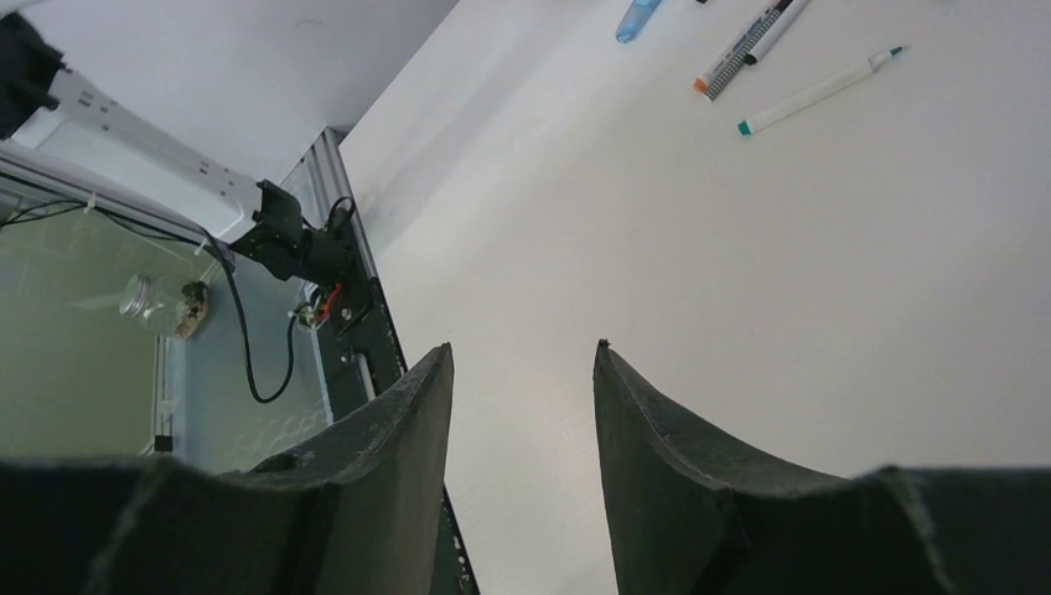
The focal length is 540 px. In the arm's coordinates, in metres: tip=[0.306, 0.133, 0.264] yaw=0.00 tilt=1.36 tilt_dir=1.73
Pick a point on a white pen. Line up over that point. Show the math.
White pen: pixel (863, 68)
Spot straight below the gripper: (761, 456)
Gap right in the picture ≈ 0.115 m
Gap up in the picture ≈ 0.252 m
Picture right, in the arm's axes = (cos(yaw), sin(yaw)) = (cos(0.00), sin(0.00)) = (1.000, 0.000)
Picture up, in the arm's axes = (-sin(yaw), cos(yaw)) = (0.000, 1.000)
Move = gap right · picture right + gap up · picture up = 0.115 · (1.000, 0.000) + 0.252 · (0.000, 1.000) = (0.115, 0.252) m
New position = tip + move = (0.306, 0.133) + (0.115, 0.252) = (0.421, 0.385) m
Distance to move = √(0.115² + 0.252²) = 0.277 m
Lined up to begin with (within 0.02 m)? 0.277 ≥ 0.02, so no
